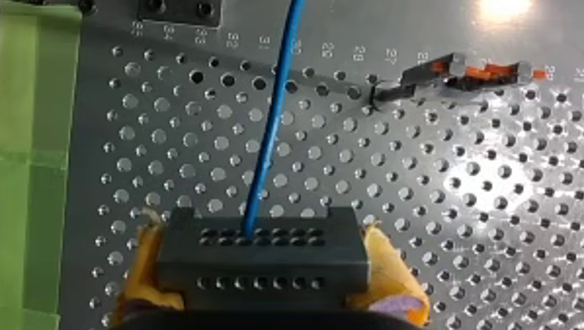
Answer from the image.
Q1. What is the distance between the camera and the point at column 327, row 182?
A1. About 15 in.

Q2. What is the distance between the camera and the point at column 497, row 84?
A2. About 9 in.

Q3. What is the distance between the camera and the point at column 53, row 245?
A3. About 14 in.

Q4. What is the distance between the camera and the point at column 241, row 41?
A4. About 14 in.

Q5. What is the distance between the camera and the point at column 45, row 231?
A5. About 14 in.

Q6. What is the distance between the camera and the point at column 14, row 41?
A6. About 14 in.

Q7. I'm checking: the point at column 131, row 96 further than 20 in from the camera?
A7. Nope.

